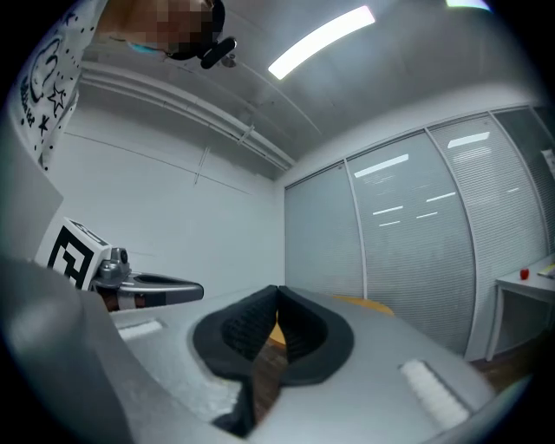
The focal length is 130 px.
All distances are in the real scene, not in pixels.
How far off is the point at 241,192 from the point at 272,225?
0.75 m

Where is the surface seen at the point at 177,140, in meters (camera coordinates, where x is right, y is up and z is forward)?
(-1.469, 1.157, 1.441)

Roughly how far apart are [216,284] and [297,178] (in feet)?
6.49

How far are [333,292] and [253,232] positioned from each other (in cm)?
134.1

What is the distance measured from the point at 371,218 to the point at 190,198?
2.12 metres

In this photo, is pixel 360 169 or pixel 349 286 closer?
pixel 349 286

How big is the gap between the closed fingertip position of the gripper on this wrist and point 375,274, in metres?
1.44

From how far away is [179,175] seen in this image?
140.5 cm

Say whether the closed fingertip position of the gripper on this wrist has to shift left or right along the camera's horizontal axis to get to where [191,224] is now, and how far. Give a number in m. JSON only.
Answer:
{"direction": "left", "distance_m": 1.029}

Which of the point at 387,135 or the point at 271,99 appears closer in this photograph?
the point at 387,135

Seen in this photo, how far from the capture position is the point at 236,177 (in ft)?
6.58

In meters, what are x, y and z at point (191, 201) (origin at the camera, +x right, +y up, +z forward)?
(-1.088, 0.238, 1.444)

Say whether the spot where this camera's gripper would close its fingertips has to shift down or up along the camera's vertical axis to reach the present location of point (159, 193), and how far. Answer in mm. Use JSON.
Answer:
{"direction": "up", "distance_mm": 365}

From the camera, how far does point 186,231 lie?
132.1 cm

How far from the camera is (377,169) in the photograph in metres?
1.26

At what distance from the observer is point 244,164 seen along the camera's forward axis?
7.196ft

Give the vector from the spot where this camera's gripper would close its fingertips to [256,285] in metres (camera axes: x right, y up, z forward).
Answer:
(-0.309, -0.858, 1.606)

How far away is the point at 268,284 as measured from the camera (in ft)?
6.08

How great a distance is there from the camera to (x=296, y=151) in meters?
2.36

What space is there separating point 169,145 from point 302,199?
211.1 cm

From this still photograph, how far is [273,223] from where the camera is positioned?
7.457 ft

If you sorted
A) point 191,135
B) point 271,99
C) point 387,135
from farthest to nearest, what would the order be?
1. point 271,99
2. point 191,135
3. point 387,135

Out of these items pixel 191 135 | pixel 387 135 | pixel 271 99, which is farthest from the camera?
pixel 271 99

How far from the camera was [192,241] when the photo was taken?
134.0cm

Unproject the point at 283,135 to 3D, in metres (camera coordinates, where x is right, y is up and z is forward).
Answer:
(0.090, 1.803, 2.493)

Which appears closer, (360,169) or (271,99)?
(360,169)

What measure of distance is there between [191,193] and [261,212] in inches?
43.04
